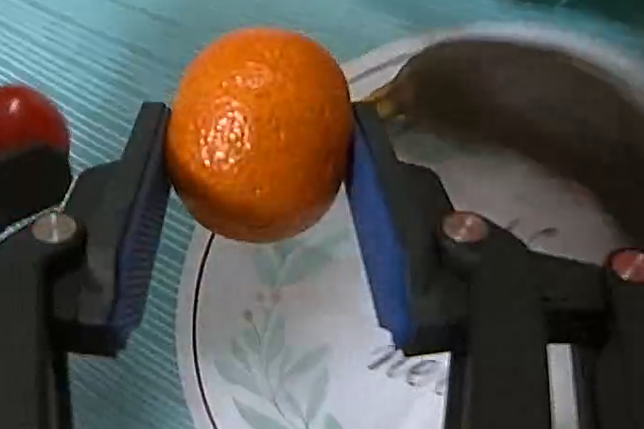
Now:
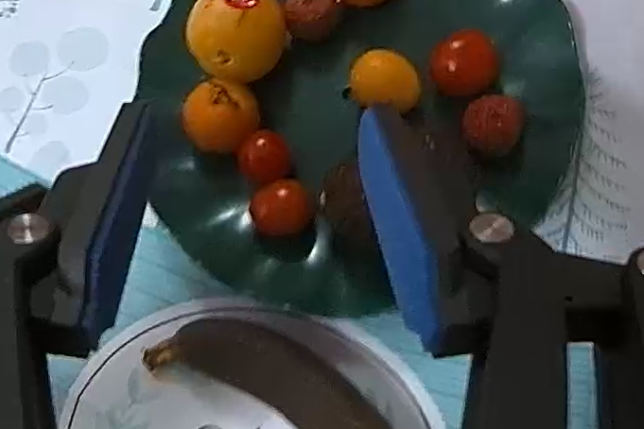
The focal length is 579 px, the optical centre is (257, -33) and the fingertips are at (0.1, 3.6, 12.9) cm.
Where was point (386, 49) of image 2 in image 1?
out of view
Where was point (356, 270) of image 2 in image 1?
out of view
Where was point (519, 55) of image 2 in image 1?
out of view
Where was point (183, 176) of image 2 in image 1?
out of view
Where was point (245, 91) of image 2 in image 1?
out of view
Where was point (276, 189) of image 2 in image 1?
out of view
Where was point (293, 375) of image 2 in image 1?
[561, 105]
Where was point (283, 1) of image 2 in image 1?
out of view
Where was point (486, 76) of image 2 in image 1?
out of view
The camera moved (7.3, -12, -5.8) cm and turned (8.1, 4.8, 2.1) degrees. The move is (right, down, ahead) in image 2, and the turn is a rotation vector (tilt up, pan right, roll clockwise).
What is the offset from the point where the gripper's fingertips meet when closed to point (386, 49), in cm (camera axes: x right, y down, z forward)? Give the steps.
Same point in image 1: out of view, so can't triangulate
Depth by eye: about 28.6 cm
Right of the camera: about 6.5 cm
Down from the camera: about 4.2 cm
Offset = (right, down, depth) - fingertips = (6.5, 4.2, 28.6) - (0.1, 3.6, 12.9) = (6.4, 0.6, 15.7) cm
If I closed now, would that point be between the fingertips? no
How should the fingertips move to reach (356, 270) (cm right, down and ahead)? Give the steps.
Same point in image 1: out of view, so can't triangulate
Depth by eye: about 24.3 cm
Right of the camera: about 4.6 cm
Down from the camera: about 14.3 cm
Offset = (right, down, depth) - fingertips = (4.6, 14.3, 24.3) - (0.1, 3.6, 12.9) = (4.5, 10.7, 11.4) cm
If I closed now, would that point be between the fingertips? no
